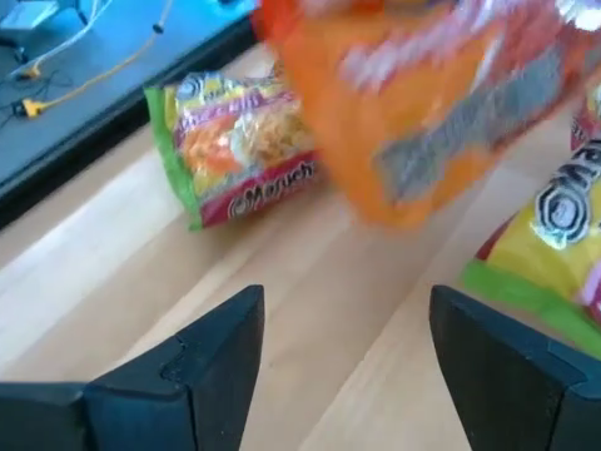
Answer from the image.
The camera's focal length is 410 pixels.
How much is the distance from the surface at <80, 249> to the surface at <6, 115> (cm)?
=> approximately 225.5 centimetres
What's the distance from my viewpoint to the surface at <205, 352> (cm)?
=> approximately 6.8 centimetres
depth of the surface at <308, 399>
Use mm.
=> approximately 170 millimetres
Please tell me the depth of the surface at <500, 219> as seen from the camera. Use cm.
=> approximately 20.9 centimetres
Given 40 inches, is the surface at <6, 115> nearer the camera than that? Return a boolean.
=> false
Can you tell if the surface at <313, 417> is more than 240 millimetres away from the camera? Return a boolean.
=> false
